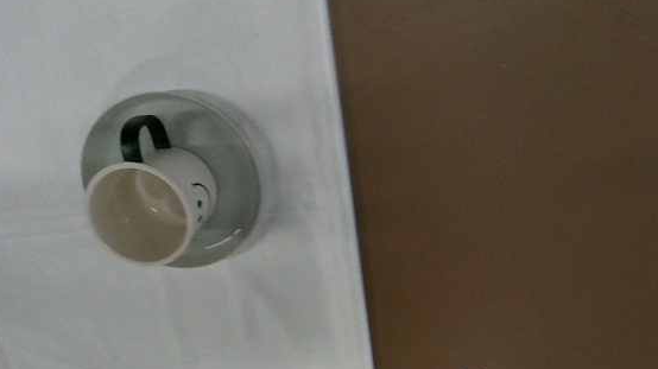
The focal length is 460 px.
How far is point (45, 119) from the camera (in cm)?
46.0
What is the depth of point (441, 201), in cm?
46.7
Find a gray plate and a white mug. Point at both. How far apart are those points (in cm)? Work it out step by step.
Gray plate: pixel (200, 127), depth ≈ 45.2 cm
White mug: pixel (149, 204), depth ≈ 48.1 cm
Gap across the image ≈ 9.9 cm
Depth gap = 48.1 − 45.2 = 2.9 cm
Straight-line distance = √(gap across the image² + depth gap²) = √(9.9² + 2.9²) = 10.3 cm
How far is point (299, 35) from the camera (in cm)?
41.8
